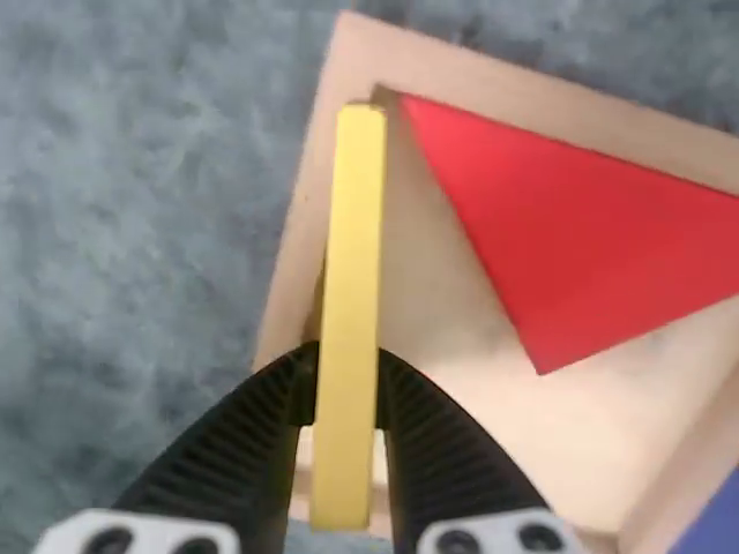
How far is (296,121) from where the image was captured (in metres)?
0.11

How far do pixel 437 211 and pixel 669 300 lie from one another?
0.167 feet

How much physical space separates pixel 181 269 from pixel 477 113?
0.07 metres

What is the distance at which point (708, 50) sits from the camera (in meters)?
0.10

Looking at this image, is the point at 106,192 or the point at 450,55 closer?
the point at 450,55

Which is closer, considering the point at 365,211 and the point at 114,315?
the point at 365,211

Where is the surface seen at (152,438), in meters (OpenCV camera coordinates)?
(-0.057, 0.045, 0.142)

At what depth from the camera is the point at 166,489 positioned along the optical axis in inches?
3.21

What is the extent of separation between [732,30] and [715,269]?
0.147 feet

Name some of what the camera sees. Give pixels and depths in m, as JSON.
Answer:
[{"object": "square wooden tray", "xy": [485, 81], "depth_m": 0.094}]

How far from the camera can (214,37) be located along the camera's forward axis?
103 millimetres

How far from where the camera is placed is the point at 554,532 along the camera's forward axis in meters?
0.07

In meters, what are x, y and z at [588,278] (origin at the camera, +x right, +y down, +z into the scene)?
(0.046, 0.002, 0.108)

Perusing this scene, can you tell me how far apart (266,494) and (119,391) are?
7.2 centimetres

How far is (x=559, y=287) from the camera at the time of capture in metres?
0.11

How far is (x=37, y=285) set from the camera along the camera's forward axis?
126 millimetres

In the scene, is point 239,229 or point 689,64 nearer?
point 689,64

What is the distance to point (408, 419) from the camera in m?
0.10
